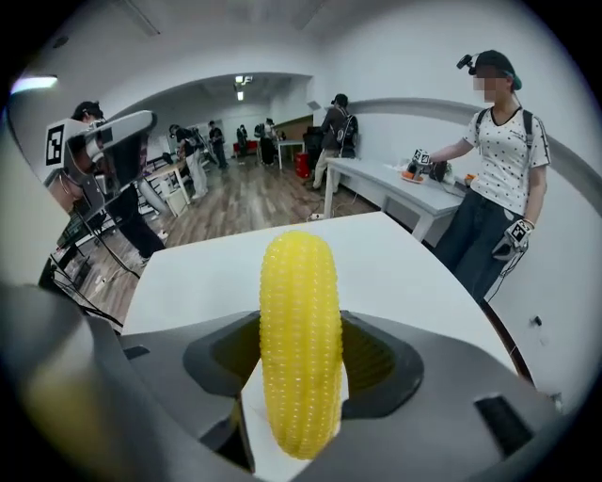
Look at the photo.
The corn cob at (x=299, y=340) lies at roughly 8.0 cm from the camera.
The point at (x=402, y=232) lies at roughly 38.2 cm from the camera.
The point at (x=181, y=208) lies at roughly 202.1 cm from the camera.
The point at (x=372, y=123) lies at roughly 155.7 cm from the camera.
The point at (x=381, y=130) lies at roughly 147.3 cm from the camera.
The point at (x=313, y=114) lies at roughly 254.1 cm from the camera.
